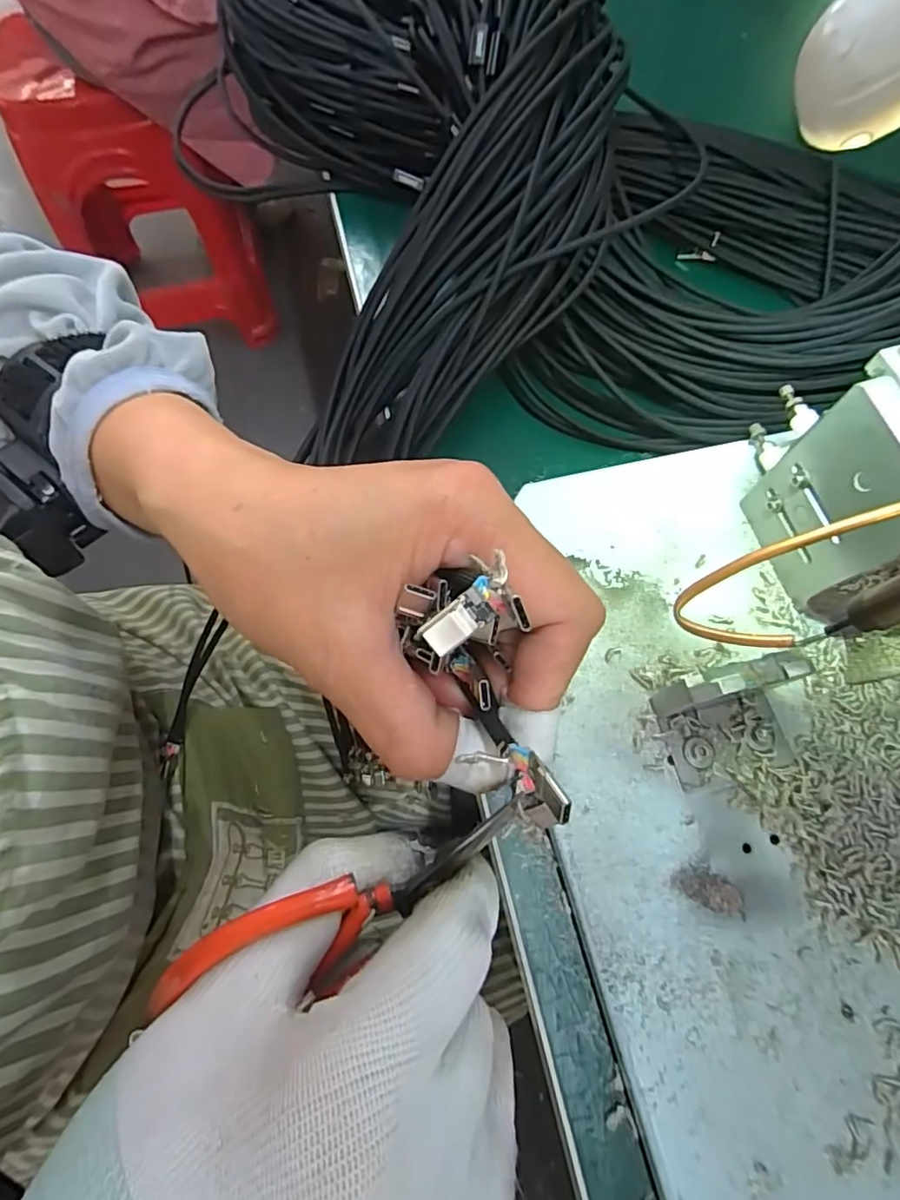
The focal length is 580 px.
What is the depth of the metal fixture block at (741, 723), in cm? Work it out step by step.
Edge pixels: (652, 716), (814, 671)
Actual size ≈ 6.5 cm
Size in pixels = √((814 - 652)² + (716 - 671)²) = 168 px
Depth = focal length × actual size / size in pixels = 580 × 6.5 / 168 = 22.4 cm
